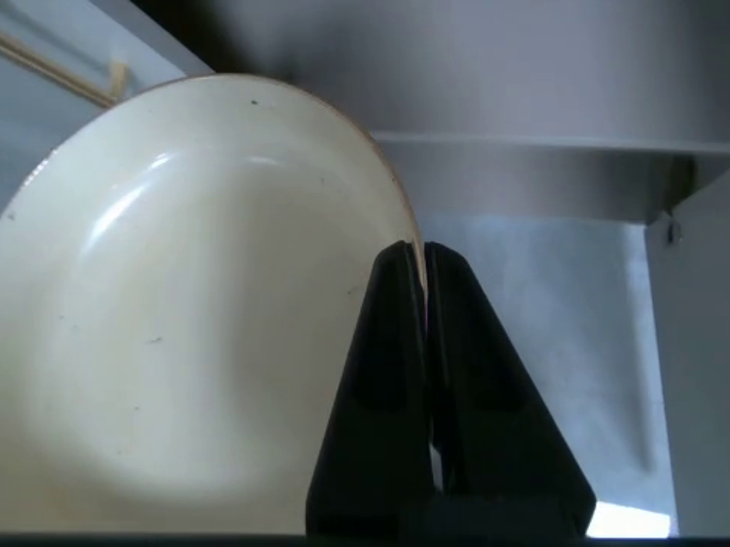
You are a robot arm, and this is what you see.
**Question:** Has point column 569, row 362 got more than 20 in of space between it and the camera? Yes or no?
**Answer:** yes

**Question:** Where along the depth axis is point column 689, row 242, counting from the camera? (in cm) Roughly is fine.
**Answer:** 48 cm

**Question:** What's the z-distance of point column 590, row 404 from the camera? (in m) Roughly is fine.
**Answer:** 0.75 m

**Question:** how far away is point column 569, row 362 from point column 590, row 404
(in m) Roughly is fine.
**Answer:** 0.07 m

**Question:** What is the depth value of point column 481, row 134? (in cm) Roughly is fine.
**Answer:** 42 cm

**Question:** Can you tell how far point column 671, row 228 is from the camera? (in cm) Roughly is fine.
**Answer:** 53 cm

